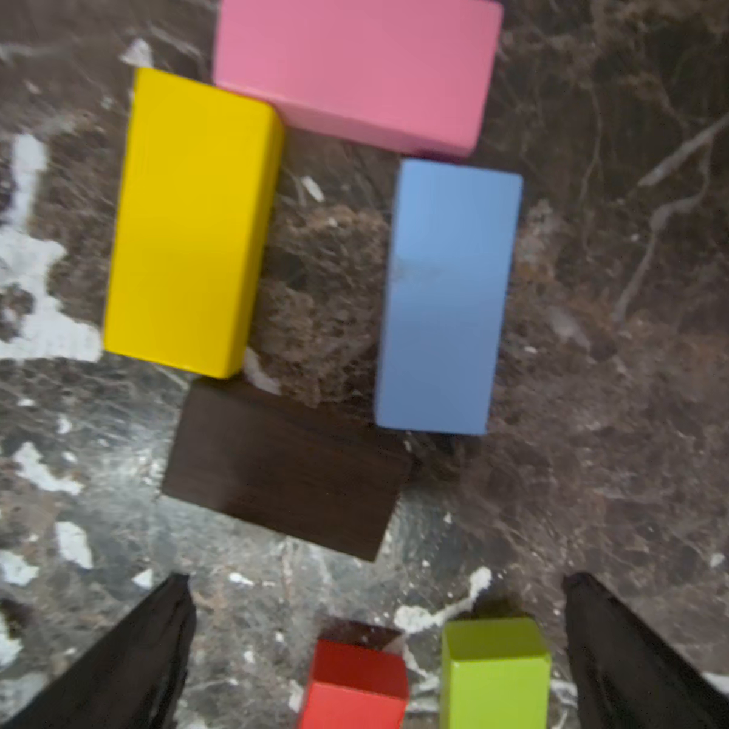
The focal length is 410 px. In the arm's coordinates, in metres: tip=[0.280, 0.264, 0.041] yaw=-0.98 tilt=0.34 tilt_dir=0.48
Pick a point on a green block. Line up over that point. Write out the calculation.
Green block: at (497, 659)
Where the gripper would land: (378, 558)
Offset right in the image ≈ 0.036 m
Offset up in the image ≈ -0.031 m
Image right, in the arm's axes = (cos(yaw), sin(yaw)) = (cos(-0.98), sin(-0.98)) = (0.557, -0.830)
Image up, in the arm's axes = (-sin(yaw), cos(yaw)) = (0.830, 0.557)
Move = offset right × image right + offset up × image up = 0.036 × (0.557, -0.830) + (-0.031) × (0.830, 0.557) = (-0.006, -0.047) m
New position = tip + move = (0.280, 0.264) + (-0.006, -0.047) = (0.274, 0.217) m
Length of the move = √((-0.006)² + (-0.047)²) = 0.047 m
Lined up before the move (within 0.02 m)? 0.047 ≥ 0.02, so no
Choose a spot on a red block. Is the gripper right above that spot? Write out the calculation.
Red block: at (355, 694)
Where the gripper would land: (378, 558)
Offset right in the image ≈ -0.006 m
Offset up in the image ≈ -0.040 m
Image right, in the arm's axes = (cos(yaw), sin(yaw)) = (cos(-0.98), sin(-0.98)) = (0.557, -0.830)
Image up, in the arm's axes = (-sin(yaw), cos(yaw)) = (0.830, 0.557)
Move = offset right × image right + offset up × image up = -0.006 × (0.557, -0.830) + (-0.040) × (0.830, 0.557) = (-0.037, -0.017) m
New position = tip + move = (0.280, 0.264) + (-0.037, -0.017) = (0.243, 0.247) m
Length of the move = √((-0.037)² + (-0.017)²) = 0.041 m
Lined up (within 0.02 m)? 0.041 ≥ 0.02, so no
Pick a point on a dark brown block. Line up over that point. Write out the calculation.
Dark brown block: at (270, 462)
Where the gripper would land: (378, 558)
Offset right in the image ≈ -0.028 m
Offset up in the image ≈ 0.027 m
Image right, in the arm's axes = (cos(yaw), sin(yaw)) = (cos(-0.98), sin(-0.98)) = (0.557, -0.830)
Image up, in the arm's axes = (-sin(yaw), cos(yaw)) = (0.830, 0.557)
Move = offset right × image right + offset up × image up = -0.028 × (0.557, -0.830) + 0.027 × (0.830, 0.557) = (0.007, 0.038) m
New position = tip + move = (0.280, 0.264) + (0.007, 0.038) = (0.287, 0.302) m
Length of the move = √(0.007² + 0.038²) = 0.039 m
Lined up before the move (within 0.02 m)? 0.039 ≥ 0.02, so no
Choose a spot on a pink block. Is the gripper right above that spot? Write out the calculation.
Pink block: at (372, 71)
Where the gripper would land: (378, 558)
Offset right in the image ≈ -0.002 m
Offset up in the image ≈ 0.111 m
Image right, in the arm's axes = (cos(yaw), sin(yaw)) = (cos(-0.98), sin(-0.98)) = (0.557, -0.830)
Image up, in the arm's axes = (-sin(yaw), cos(yaw)) = (0.830, 0.557)
Move = offset right × image right + offset up × image up = -0.002 × (0.557, -0.830) + 0.111 × (0.830, 0.557) = (0.091, 0.063) m
New position = tip + move = (0.280, 0.264) + (0.091, 0.063) = (0.371, 0.327) m
Length of the move = √(0.091² + 0.063²) = 0.111 m
Lined up (within 0.02 m)? 0.111 ≥ 0.02, so no
